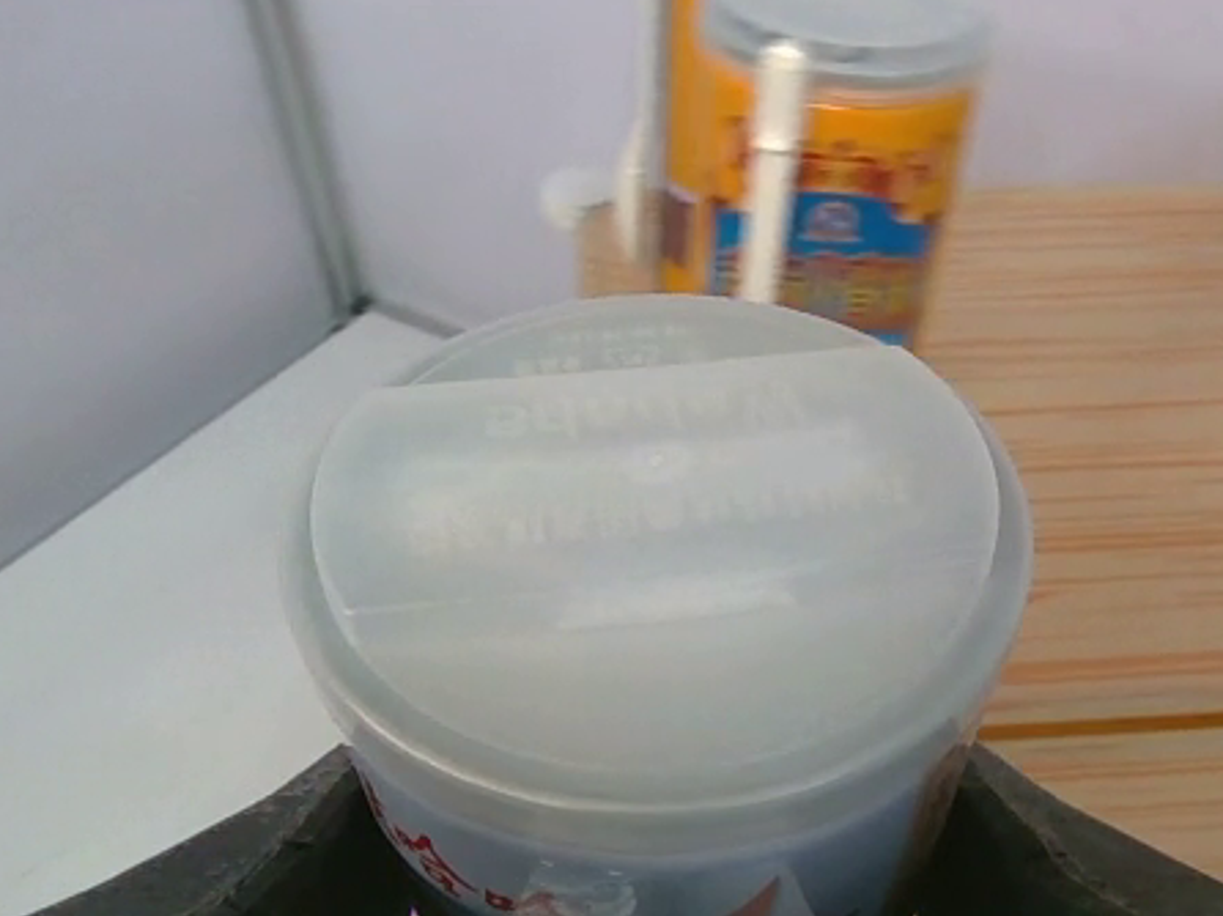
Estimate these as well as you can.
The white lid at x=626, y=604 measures 6.0 centimetres across.
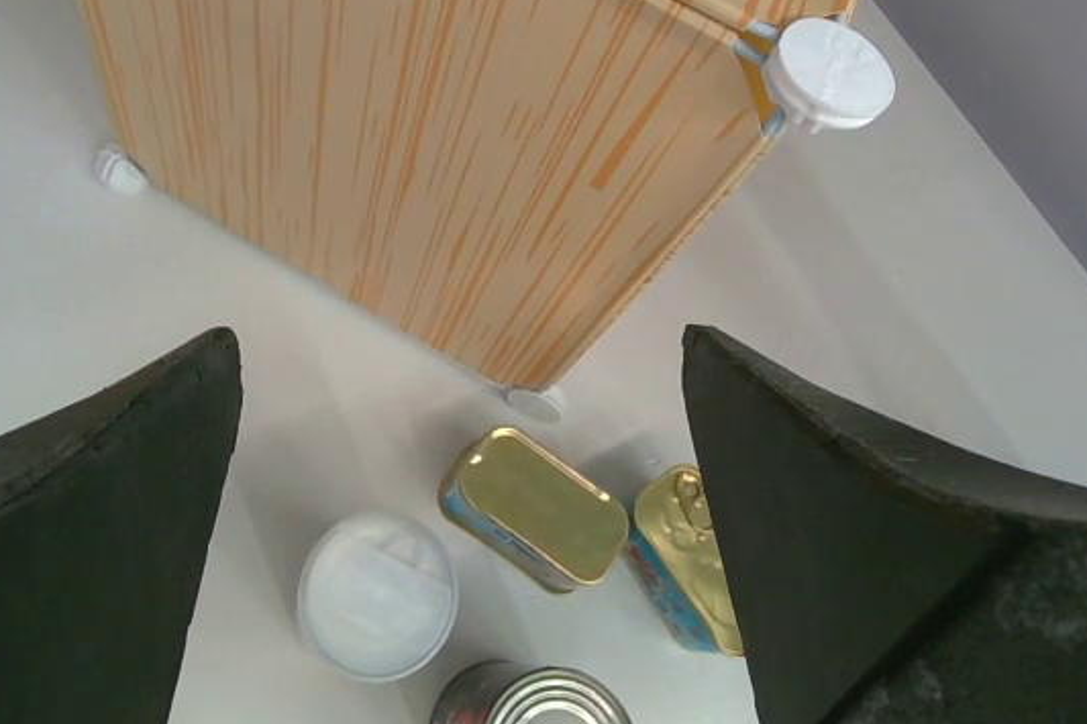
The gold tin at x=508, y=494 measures 6.3 centimetres across.
